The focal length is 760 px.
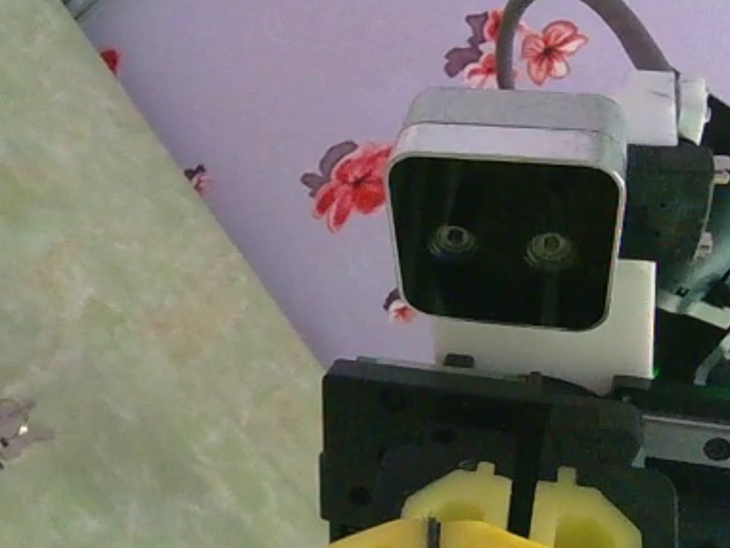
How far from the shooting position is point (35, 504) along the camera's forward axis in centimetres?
35.6

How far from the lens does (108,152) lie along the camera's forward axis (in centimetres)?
67.6

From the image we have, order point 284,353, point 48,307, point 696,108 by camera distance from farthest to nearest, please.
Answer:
point 284,353, point 48,307, point 696,108

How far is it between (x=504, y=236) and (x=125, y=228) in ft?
1.710

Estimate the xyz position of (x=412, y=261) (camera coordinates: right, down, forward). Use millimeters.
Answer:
(9, -2, 144)

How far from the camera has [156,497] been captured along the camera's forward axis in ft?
1.403

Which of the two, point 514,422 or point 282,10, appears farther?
point 282,10

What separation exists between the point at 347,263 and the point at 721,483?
66.1cm

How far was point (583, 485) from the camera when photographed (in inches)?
5.41

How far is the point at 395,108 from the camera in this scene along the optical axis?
2.618 ft

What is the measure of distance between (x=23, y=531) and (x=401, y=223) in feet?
0.929

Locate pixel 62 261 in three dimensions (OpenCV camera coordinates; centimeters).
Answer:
(-19.6, -0.8, 50.6)

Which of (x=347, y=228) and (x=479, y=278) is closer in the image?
(x=479, y=278)

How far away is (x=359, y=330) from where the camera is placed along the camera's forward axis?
0.811 m

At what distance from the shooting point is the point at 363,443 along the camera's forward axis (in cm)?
17.2

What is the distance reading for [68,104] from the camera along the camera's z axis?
0.674m

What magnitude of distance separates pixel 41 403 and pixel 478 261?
331 mm

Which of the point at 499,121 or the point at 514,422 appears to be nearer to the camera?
the point at 499,121

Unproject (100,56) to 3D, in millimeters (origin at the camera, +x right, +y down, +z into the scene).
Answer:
(-299, -247, 880)

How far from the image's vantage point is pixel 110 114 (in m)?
0.740

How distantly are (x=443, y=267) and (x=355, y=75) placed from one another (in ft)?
2.287

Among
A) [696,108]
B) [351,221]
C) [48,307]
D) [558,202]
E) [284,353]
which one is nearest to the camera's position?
[558,202]

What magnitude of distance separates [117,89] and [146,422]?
45.6 cm
